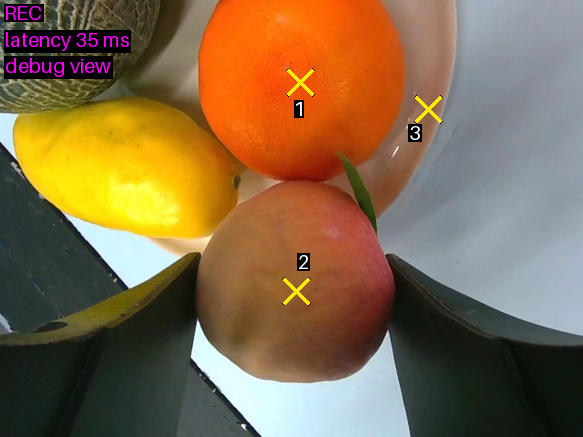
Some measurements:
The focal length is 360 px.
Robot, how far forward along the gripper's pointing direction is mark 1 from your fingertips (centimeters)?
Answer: Approx. 1.9 cm.
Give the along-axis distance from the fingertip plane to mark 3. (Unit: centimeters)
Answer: 5.0 cm along the approach axis.
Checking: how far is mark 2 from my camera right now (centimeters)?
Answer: About 10.3 cm.
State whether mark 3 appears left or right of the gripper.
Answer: Right, I think.
